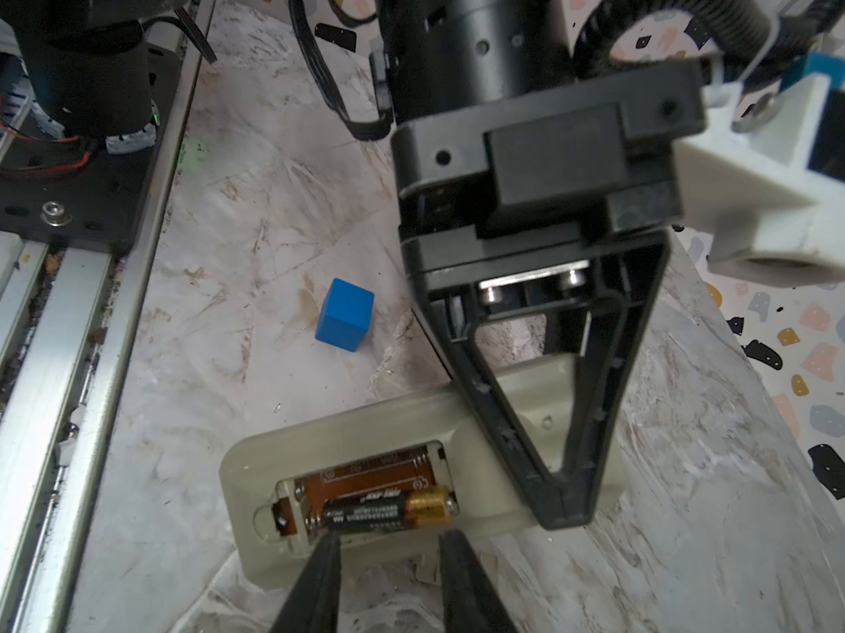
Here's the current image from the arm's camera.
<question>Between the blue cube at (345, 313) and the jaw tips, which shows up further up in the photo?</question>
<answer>The blue cube at (345, 313).</answer>
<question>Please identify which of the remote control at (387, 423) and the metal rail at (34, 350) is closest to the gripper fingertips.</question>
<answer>The remote control.</answer>
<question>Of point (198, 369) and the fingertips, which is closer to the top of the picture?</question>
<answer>Point (198, 369).</answer>
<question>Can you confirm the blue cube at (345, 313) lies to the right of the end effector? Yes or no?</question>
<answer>No.</answer>
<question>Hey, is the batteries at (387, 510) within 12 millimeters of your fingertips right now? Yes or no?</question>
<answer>No.</answer>
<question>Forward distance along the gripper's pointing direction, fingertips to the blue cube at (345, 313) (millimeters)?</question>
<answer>Roughly 162 millimeters.</answer>
